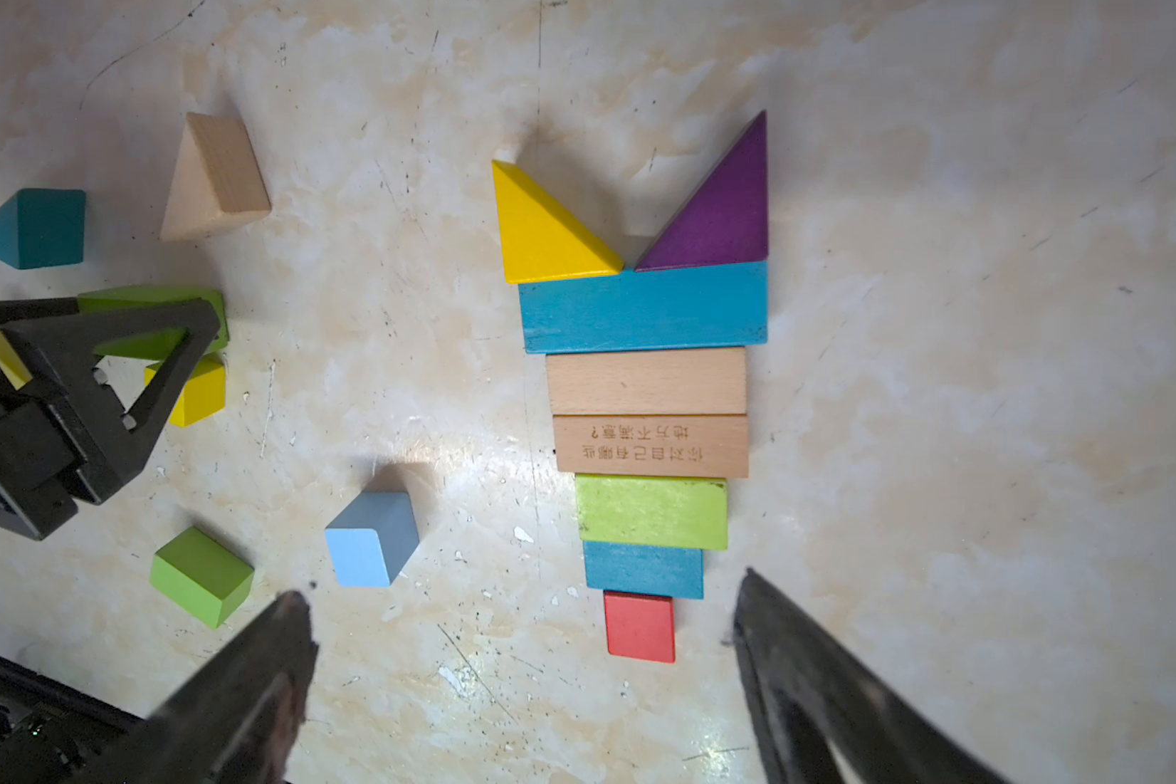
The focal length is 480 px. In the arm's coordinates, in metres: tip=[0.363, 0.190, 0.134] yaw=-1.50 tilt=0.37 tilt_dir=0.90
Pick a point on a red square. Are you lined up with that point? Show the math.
Red square: at (640, 624)
Where the gripper would land: (601, 418)
Gap right in the picture ~ 0.020 m
Gap up in the picture ~ -0.090 m
Picture right, in the arm's axes = (cos(yaw), sin(yaw)) = (cos(-1.50), sin(-1.50)) = (0.071, -0.997)
Picture up, in the arm's axes = (-sin(yaw), cos(yaw)) = (0.997, 0.071)
Move = gap right * picture right + gap up * picture up = 0.020 * (0.071, -0.997) + (-0.090) * (0.997, 0.071) = (-0.088, -0.026) m
Target = tip + move = (0.363, 0.190) + (-0.088, -0.026) = (0.275, 0.164) m
Distance to move = sqrt((-0.088)**2 + (-0.026)**2) = 0.092 m
Lined up (within 0.02 m)? 0.092 >= 0.02, so no
